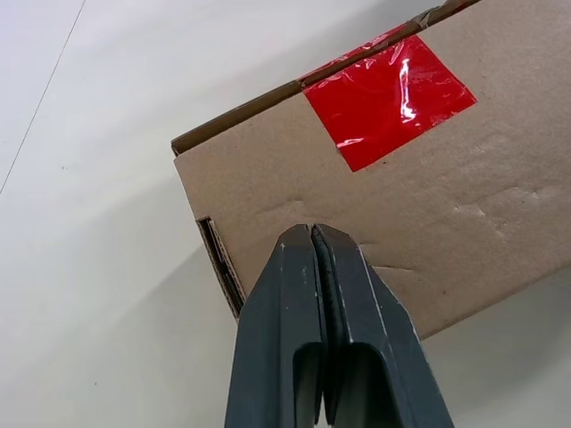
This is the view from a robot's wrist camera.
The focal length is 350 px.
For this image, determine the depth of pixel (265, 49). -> Approx. 197mm.
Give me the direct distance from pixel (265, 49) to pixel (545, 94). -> Approx. 140mm.
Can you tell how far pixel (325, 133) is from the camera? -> Approx. 113mm.
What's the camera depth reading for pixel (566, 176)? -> Approx. 96mm.
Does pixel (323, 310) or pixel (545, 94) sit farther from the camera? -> Pixel (545, 94).
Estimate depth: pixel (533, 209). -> Approx. 94mm.
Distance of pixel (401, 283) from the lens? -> Approx. 95mm.
